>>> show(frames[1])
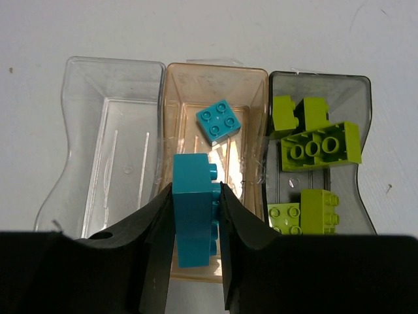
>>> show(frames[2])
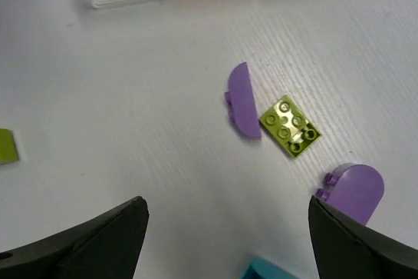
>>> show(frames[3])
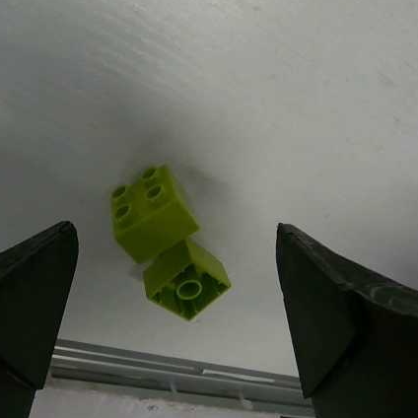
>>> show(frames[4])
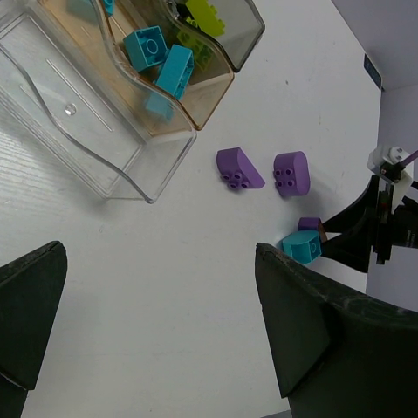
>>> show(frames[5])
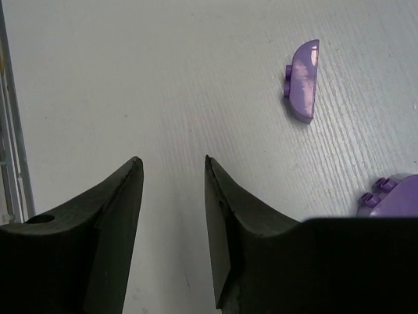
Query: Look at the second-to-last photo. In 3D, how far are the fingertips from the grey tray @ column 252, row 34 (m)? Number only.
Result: 0.308
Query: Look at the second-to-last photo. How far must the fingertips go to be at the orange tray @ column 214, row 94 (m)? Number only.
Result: 0.221
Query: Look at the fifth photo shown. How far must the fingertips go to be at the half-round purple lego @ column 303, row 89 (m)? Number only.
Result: 0.141
